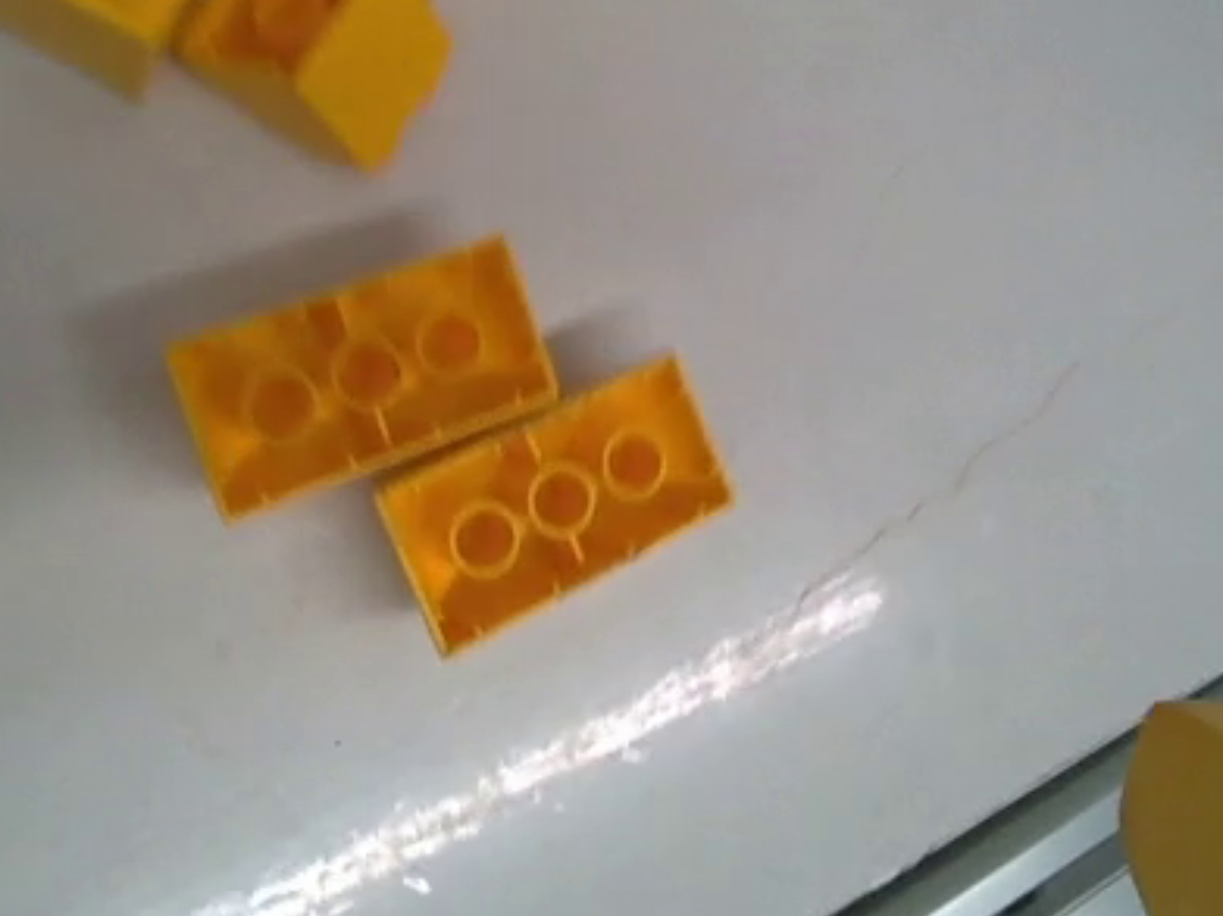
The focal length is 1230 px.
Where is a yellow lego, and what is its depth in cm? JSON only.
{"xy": [304, 395], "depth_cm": 21.1}
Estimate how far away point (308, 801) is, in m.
0.224
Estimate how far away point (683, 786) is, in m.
0.248
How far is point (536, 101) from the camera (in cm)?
25.0
